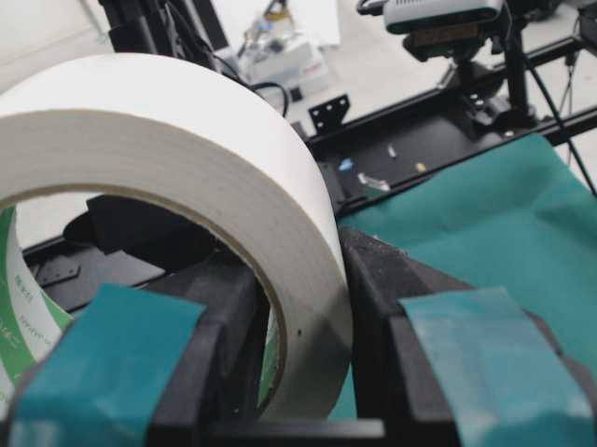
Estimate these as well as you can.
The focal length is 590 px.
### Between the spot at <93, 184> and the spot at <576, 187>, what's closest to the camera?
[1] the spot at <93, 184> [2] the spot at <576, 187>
1

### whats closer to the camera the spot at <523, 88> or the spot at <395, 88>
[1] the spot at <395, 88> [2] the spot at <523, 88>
2

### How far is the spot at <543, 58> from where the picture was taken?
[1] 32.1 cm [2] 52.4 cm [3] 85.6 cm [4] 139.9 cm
3

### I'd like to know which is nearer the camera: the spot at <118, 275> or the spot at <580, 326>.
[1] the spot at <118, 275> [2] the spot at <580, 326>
2

